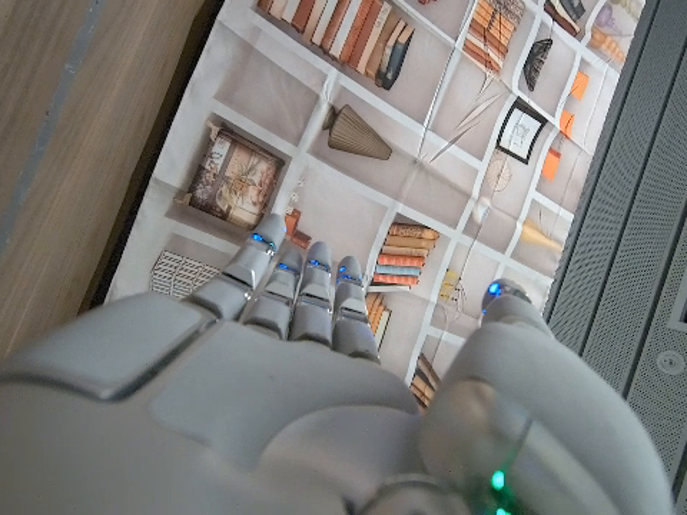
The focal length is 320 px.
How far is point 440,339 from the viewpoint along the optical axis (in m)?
0.658

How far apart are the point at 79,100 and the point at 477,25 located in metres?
0.673

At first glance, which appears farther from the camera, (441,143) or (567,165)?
(567,165)

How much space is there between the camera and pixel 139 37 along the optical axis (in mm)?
402

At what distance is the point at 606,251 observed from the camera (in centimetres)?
126.6

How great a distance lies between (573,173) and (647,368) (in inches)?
31.43

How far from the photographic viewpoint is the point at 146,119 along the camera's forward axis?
0.498 meters

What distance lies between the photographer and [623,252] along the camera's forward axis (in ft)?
3.940

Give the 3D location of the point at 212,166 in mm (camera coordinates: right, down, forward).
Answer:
(-209, -136, 542)

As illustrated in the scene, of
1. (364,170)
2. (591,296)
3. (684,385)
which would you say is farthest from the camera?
(591,296)

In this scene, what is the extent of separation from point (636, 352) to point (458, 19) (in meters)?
1.209

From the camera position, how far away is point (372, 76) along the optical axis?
1.935ft

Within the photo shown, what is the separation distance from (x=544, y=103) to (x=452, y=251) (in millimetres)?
380

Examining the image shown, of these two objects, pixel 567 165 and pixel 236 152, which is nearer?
pixel 236 152

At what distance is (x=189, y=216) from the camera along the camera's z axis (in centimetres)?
54.0

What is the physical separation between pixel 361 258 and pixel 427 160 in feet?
0.736

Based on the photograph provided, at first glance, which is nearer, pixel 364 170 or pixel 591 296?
pixel 364 170

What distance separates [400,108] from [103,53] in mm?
440

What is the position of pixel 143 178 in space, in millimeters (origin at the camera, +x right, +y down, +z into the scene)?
(-305, -113, 528)

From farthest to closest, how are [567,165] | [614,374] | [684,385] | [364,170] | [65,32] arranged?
[614,374], [684,385], [567,165], [364,170], [65,32]

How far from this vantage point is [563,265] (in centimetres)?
142.1

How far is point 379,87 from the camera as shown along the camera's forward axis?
1.953ft

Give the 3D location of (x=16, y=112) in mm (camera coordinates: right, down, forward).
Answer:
(-257, -106, 282)
